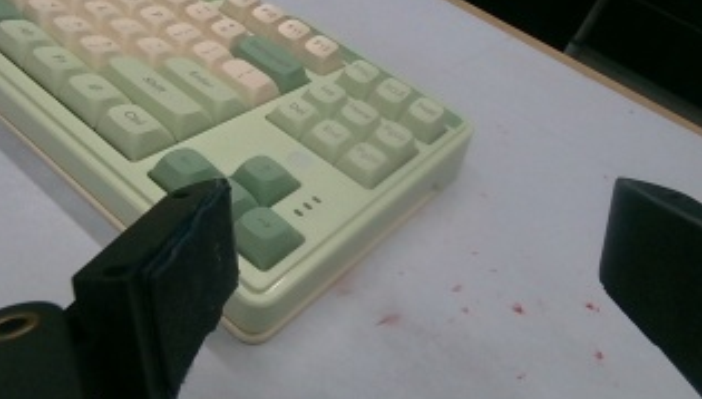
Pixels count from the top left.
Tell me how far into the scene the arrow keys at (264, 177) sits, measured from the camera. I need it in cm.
roughly 17.4 cm

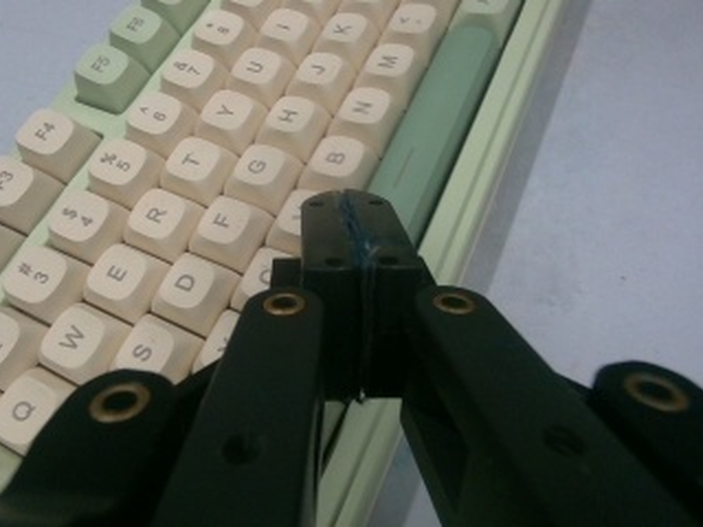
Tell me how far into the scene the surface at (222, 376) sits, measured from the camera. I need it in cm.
roughly 6.1 cm

